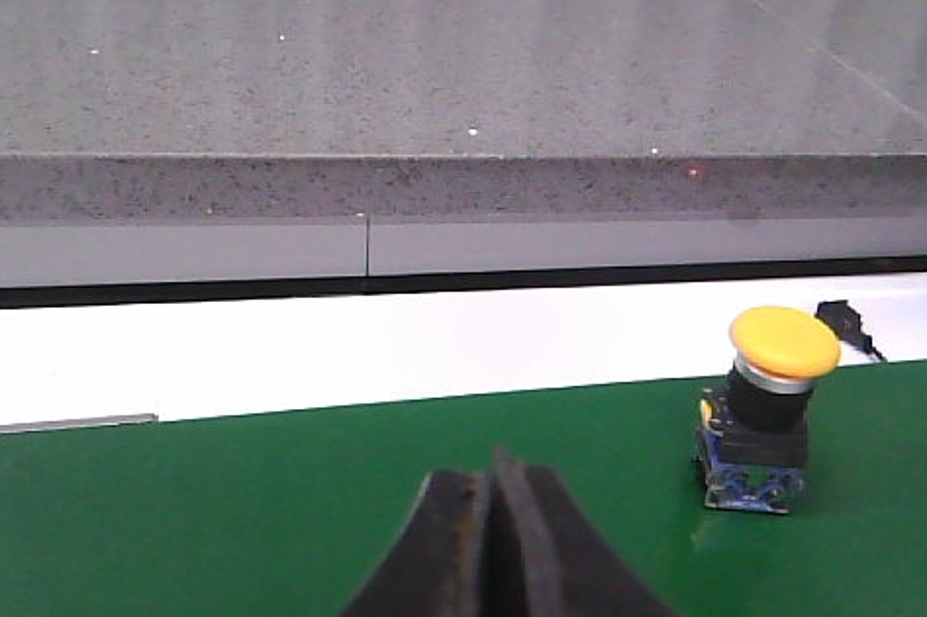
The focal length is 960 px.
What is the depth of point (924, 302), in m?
0.637
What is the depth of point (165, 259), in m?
0.562
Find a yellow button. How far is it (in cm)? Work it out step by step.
Position in the image: (786, 343)
Endpoints: (732, 328), (840, 355)
Span in pixels = √((840 - 732)² + (355 - 328)²) = 111 px
True span ≈ 3.7 cm
Distance from the camera = focal length · true span / span in pixels = 960 · 3.7 / 111 = 32.0 cm
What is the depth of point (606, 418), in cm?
40.5
